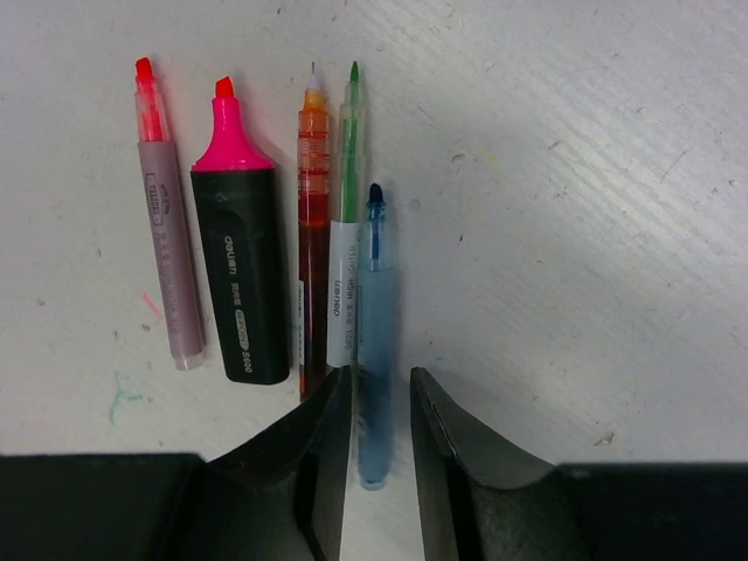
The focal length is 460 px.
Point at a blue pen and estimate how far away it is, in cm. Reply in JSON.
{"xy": [378, 279], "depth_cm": 14.4}
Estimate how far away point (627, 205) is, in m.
0.13
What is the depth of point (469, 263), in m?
0.14
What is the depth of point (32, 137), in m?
0.17
